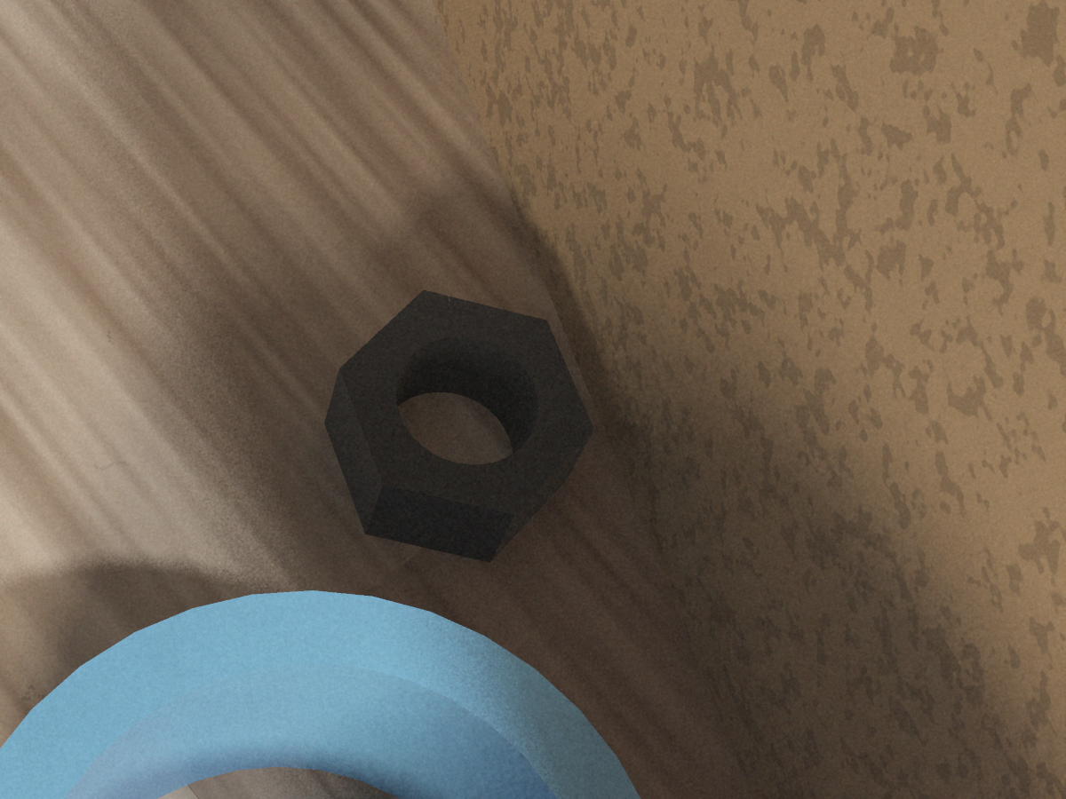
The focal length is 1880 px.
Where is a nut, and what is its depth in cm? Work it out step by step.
Pixel: (480, 371)
Endpoints: (331, 396), (578, 457)
Size in the image = sqrt((578 - 331)^2 + (457 - 396)^2) = 254 px
Actual size: about 4.3 cm
Distance = focal length * actual size / size in the image = 1880 * 4.3 / 254 = 31.8 cm
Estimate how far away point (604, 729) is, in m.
0.316
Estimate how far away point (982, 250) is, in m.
0.223
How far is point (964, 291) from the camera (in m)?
0.228
